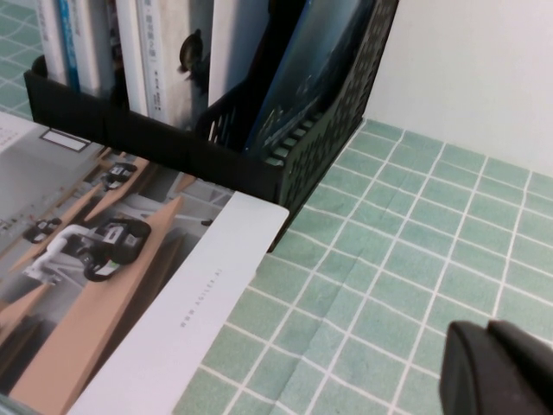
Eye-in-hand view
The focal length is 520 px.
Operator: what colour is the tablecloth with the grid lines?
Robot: pale green with whitish lines
Operator: So how far away from us is the holder at [337, 112] in this picture (centimetres)?
Robot: 47.3
Operator: So how far away from us is the spot at [54, 22] in this picture (centimetres)?
Robot: 43.0
Operator: Length of the straight line joining the holder at [337, 112] and the spot at [80, 143] (centimetres)?
Robot: 22.9
Operator: Work out which of the spot at [282, 221] and the spot at [499, 79] is closer to the camera.
Robot: spot at [282, 221]
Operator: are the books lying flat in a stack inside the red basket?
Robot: no, the basket is black and the books in it are standing upright.
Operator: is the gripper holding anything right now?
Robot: no, it doesn't look like the gripper is holding or touching anything.
